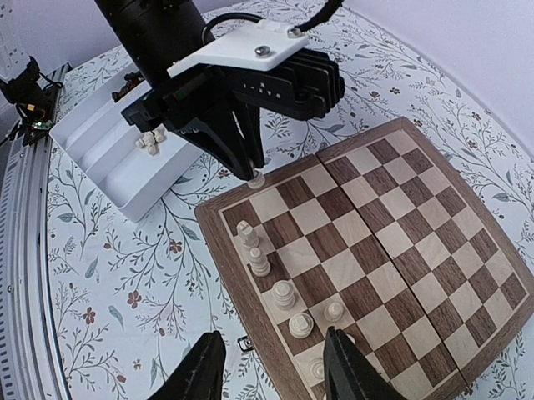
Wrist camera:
**By how much should the gripper move forward to bring its tips level with the pawn at [260, 266]? (Unit: millimeters) A rough figure will do. Just the number.**
132

**By how much should the gripper move forward to bring its tips level with the white tray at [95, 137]? (Unit: millimeters) A rough figure will do. Just the number.**
328

**By how much should the gripper move forward to bring its tips level with the board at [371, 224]? (Unit: millimeters) A rough figure will do. Just the number.**
162

**How far left or right of the fingertips is the pawn at [260, 266]? (Unit: millimeters) A rough figure will do. Just the number. Positive means right.**
-7

**In tool terms, how much left/right and up/down until the tool tip points at the white tray? (Unit: millimeters) A rough figure will do. Just the number. Use signs: + is right and up.**
[-271, 10]

**left or right for the board**
right

